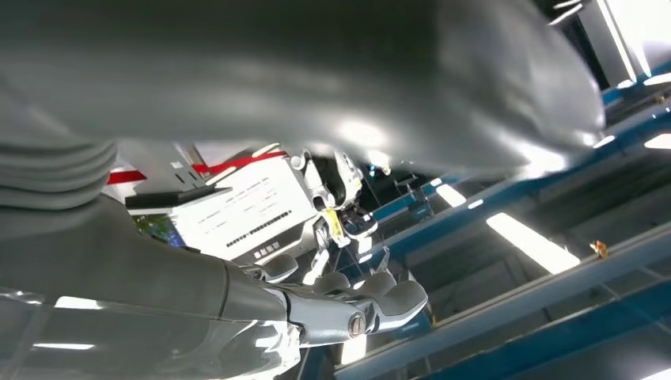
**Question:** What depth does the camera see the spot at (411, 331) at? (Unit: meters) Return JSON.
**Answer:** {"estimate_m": 2.26}

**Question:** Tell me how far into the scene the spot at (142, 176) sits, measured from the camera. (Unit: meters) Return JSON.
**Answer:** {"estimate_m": 1.32}

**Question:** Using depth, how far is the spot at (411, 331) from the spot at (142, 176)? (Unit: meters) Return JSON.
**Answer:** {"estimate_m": 1.85}

